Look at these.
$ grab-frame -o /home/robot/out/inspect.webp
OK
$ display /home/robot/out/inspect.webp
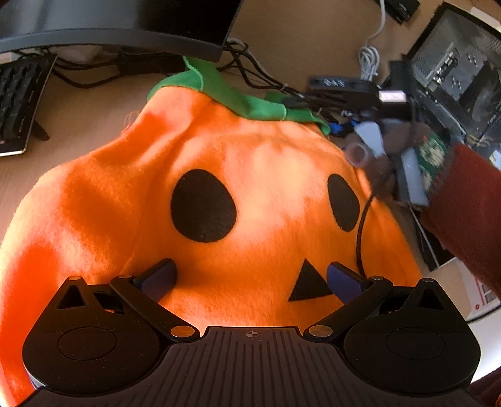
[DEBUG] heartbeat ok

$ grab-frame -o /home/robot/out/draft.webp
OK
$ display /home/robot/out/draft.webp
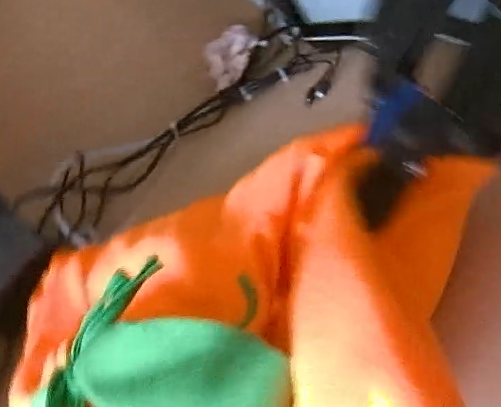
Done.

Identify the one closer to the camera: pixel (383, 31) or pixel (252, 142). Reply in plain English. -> Between pixel (383, 31) and pixel (252, 142), the one closer to the camera is pixel (383, 31).
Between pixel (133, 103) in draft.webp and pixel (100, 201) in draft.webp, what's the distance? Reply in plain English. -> The distance from pixel (133, 103) in draft.webp to pixel (100, 201) in draft.webp is 4.6 in.
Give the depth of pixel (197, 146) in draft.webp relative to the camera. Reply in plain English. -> The distance between the camera and pixel (197, 146) in draft.webp comes out to 21.9 in.
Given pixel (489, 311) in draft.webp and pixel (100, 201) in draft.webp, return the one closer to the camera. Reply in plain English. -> Comparing pixel (489, 311) in draft.webp with pixel (100, 201) in draft.webp, the nearer to the camera is pixel (489, 311) in draft.webp.
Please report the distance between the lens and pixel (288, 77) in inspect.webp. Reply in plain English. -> From where the picture was taken, pixel (288, 77) in inspect.webp is about 16.8 in away.
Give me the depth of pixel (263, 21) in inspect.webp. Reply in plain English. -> Measured from the camera, pixel (263, 21) in inspect.webp is 12.5 in away.
